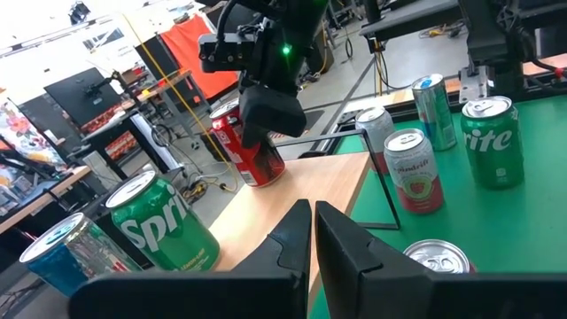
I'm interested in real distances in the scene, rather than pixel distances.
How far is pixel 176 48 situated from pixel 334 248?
18.068 feet

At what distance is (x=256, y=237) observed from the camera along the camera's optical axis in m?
0.336

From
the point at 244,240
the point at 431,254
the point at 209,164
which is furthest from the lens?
the point at 209,164

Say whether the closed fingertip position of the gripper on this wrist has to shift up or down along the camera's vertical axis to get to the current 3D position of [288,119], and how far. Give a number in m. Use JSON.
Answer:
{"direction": "up", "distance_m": 0.058}

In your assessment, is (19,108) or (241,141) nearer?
(241,141)

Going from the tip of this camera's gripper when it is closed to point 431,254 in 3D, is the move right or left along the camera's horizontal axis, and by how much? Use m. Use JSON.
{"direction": "right", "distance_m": 0.116}

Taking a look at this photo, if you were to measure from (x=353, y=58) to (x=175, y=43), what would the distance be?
298.5cm

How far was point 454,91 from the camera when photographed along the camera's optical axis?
0.664 meters

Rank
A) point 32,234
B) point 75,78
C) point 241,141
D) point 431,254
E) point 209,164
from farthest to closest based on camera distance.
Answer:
point 209,164 > point 75,78 > point 32,234 > point 241,141 > point 431,254

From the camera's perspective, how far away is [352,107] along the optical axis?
0.867 meters

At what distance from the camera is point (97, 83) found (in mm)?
2791

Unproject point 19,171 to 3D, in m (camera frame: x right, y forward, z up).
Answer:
(-2.423, 2.577, -0.085)

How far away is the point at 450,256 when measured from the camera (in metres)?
0.239

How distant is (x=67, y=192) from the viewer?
237.7 cm

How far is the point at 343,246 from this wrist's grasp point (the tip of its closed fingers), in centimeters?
4.1

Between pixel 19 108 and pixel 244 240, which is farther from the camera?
pixel 19 108

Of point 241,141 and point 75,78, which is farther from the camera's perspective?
point 75,78

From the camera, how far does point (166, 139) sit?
11.951 feet

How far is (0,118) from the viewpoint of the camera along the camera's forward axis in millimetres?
3297

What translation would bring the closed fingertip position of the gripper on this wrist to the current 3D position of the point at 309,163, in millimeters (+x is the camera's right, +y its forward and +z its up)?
(25, 312, 17)

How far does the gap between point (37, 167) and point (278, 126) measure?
325.2cm

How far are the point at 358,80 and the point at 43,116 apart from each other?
160.72 inches

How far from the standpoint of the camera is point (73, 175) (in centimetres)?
222.1

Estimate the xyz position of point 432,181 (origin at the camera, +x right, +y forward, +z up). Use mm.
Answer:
(210, 409, -27)

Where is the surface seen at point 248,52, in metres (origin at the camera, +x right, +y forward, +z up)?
(-0.038, 0.294, 0.112)

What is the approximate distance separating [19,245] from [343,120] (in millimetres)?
2927

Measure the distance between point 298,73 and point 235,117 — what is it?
0.105 meters
